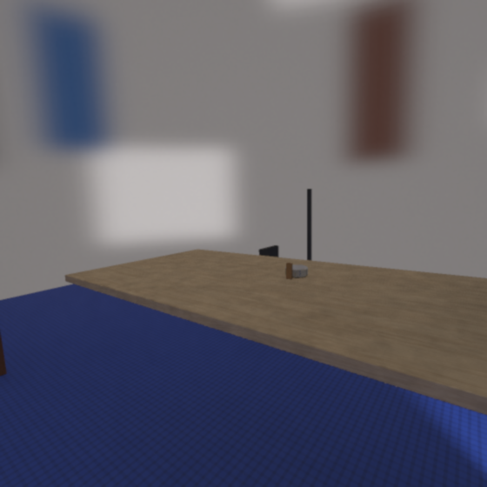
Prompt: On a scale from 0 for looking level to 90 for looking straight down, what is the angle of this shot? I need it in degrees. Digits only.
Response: 8

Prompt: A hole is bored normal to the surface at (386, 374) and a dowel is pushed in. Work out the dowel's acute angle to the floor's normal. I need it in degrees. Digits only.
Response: 90

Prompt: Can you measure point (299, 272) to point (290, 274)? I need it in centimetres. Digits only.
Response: 3.9

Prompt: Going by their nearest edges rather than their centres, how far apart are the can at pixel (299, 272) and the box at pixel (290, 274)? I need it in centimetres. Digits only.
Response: 1.0

